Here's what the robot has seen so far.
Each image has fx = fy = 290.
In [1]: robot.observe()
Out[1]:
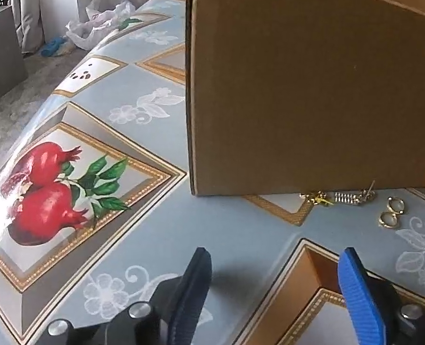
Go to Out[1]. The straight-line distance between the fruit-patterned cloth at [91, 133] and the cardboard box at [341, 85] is 163 millimeters.
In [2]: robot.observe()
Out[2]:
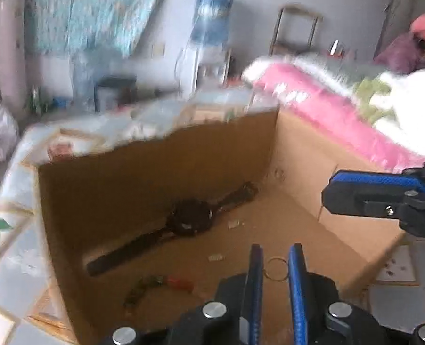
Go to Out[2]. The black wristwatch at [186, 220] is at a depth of 322 millimeters.
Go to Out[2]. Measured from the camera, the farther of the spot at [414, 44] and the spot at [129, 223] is the spot at [414, 44].
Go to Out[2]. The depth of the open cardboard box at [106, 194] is 282 millimeters.
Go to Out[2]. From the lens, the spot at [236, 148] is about 354 millimeters away.
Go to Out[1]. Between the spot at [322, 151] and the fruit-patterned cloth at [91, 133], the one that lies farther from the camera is the fruit-patterned cloth at [91, 133].
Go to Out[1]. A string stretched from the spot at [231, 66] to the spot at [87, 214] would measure 108 millimeters.
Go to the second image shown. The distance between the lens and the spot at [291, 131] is 351 millimeters.
